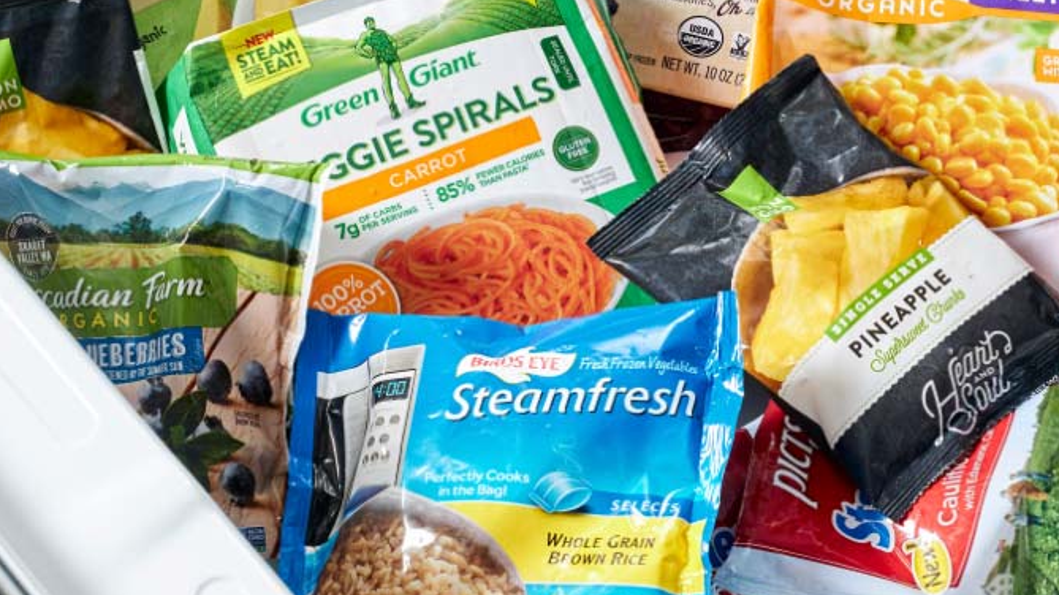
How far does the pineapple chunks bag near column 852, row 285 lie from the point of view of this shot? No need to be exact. Approx. 88 centimeters
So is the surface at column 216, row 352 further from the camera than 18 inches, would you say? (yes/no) Yes
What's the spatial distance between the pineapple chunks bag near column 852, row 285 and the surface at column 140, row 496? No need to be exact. Approx. 33 centimeters
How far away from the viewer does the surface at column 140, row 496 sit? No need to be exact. Approx. 63 centimeters
